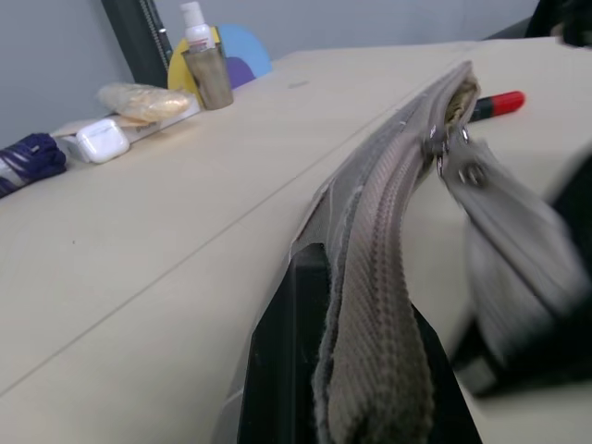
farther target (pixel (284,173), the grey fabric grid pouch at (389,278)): Pixel (284,173).
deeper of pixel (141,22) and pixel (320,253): Pixel (141,22).
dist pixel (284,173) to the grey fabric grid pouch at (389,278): 0.264 meters.
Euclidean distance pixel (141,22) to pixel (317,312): 0.875 meters.
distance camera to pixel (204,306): 0.202 meters.
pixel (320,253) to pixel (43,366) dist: 0.189 meters.
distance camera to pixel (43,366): 0.186 meters.
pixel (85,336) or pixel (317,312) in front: Pixel (317,312).
